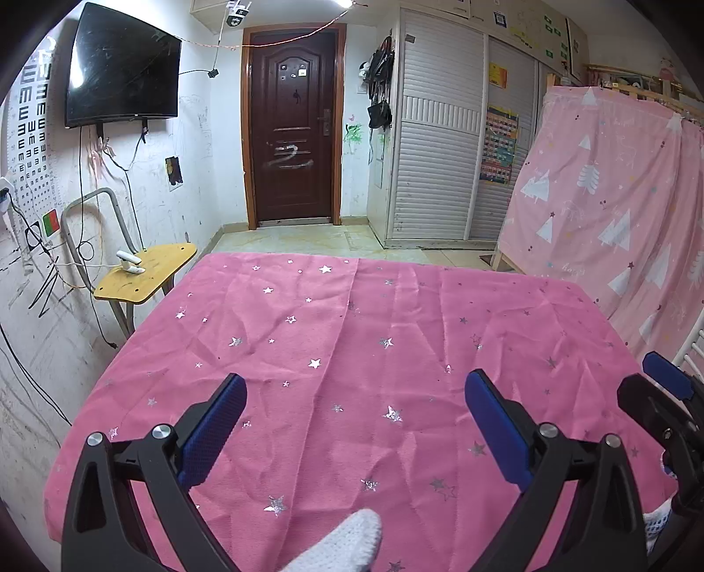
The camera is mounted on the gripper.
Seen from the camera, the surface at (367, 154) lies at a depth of 2.27 meters.
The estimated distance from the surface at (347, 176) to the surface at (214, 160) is 1.29 meters.
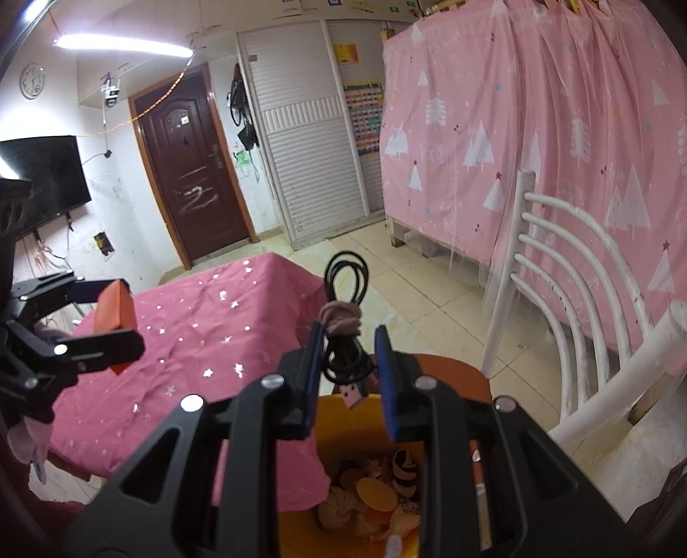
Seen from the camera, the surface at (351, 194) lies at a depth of 2.32 meters.
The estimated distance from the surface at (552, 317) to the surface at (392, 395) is 0.34 meters.
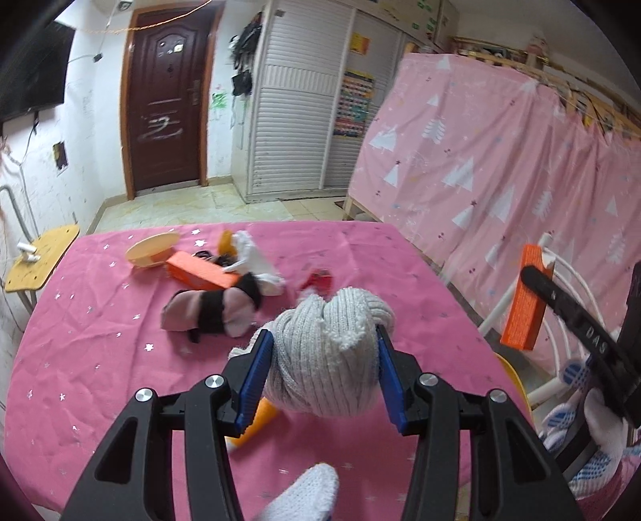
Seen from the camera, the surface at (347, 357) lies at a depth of 0.09 meters.
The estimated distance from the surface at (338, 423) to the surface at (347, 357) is 0.11 meters.
